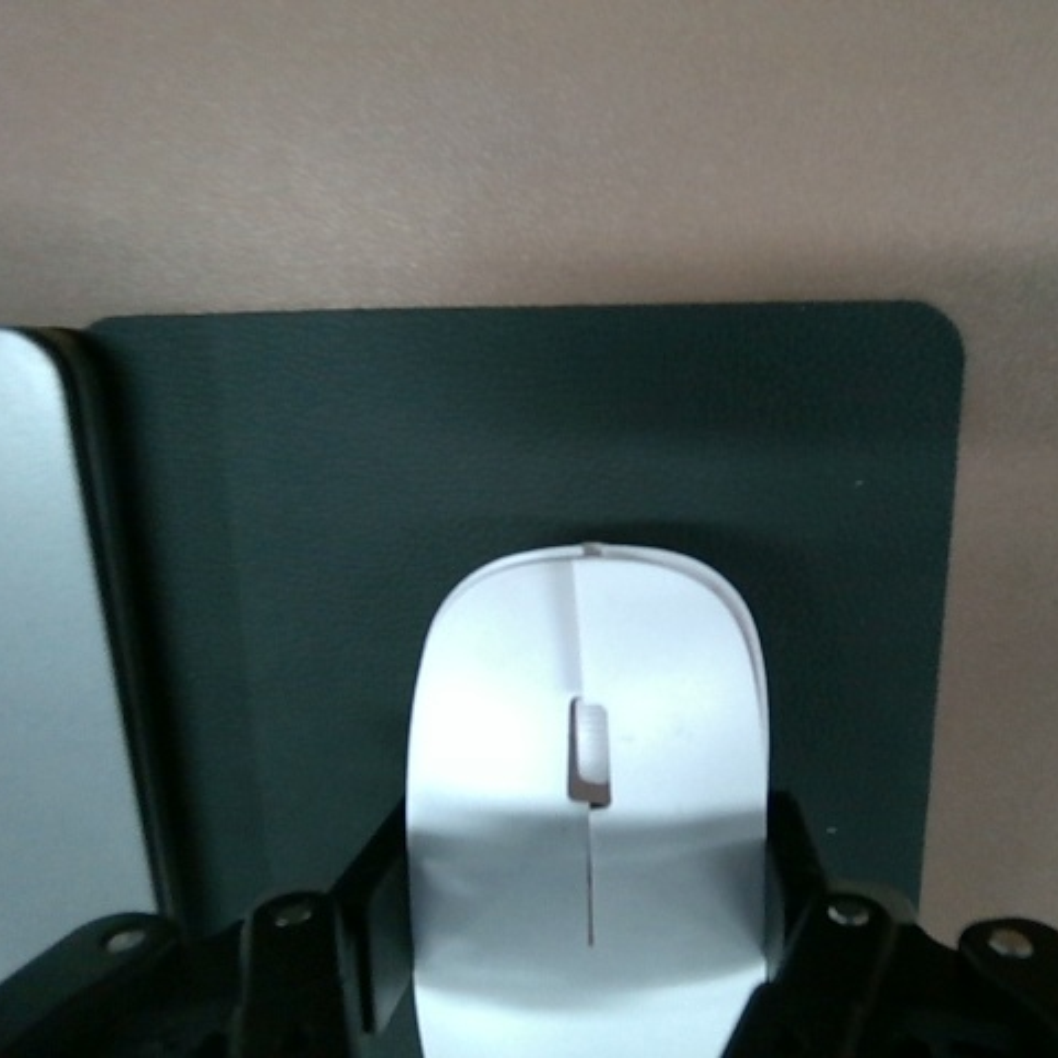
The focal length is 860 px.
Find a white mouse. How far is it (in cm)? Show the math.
Pixel: (587, 799)
Opposite edges: (406, 801), (765, 801)
Apparent size = 765 - 406 = 359 px
Real size: about 5.6 cm
Distance = focal length * real size / apparent size = 860 * 5.6 / 359 = 13.4 cm
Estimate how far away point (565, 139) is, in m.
0.144
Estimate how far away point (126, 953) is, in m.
0.103
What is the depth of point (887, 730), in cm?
17.2
